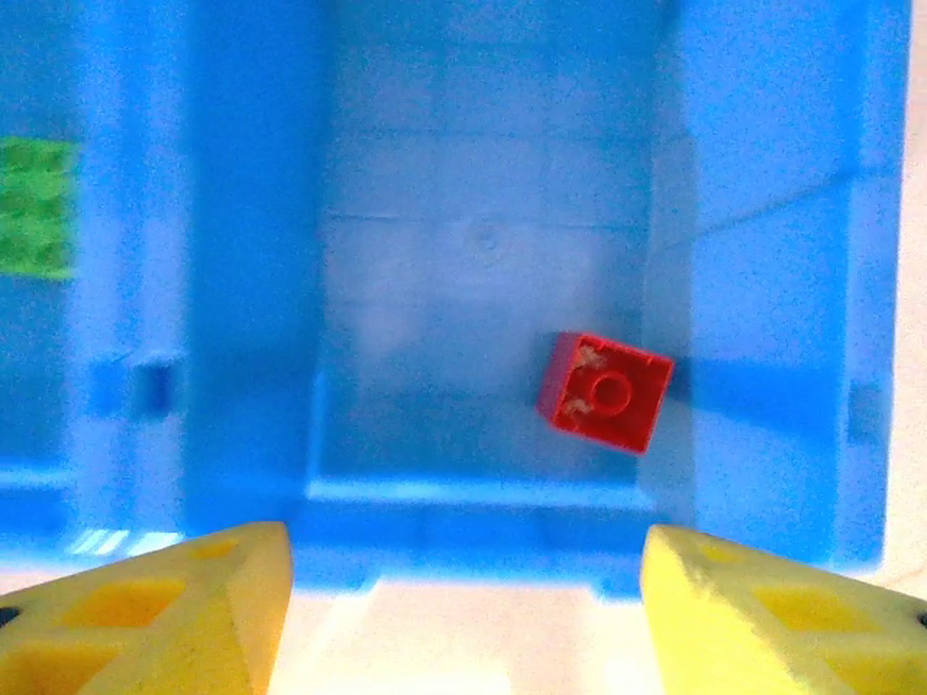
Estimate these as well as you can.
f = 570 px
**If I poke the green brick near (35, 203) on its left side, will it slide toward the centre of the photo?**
Yes

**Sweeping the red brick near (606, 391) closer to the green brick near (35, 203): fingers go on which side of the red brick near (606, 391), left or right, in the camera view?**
Right

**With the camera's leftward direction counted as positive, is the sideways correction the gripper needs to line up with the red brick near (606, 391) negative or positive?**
Negative

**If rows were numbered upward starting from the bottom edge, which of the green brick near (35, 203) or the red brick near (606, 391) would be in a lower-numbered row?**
The red brick

